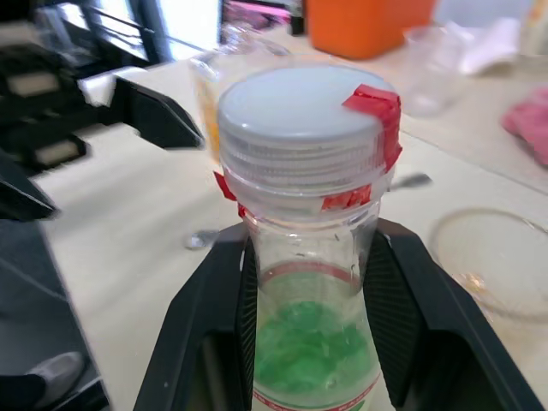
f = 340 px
Depth estimate for the cap at pixel [300, 128], please. Report lengths in cm. Digits only.
6.2
Depth estimate for the surface at [392, 108], please. Report lengths in cm. Digits only.
6.6
Depth estimate for the surface at [365, 210], please. Report lengths in cm. Digits only.
6.8
Depth estimate for the surface at [385, 248], please. Report lengths in cm. Digits only.
7.3
Depth estimate for the surface at [110, 210], please. Report lengths in cm. Digits only.
34.1
Depth estimate for the surface at [180, 250], please. Report lengths in cm. Digits only.
29.7
Please report the distance between the lens and the surface at [161, 98]. Report lengths in cm. Digits only.
17.0
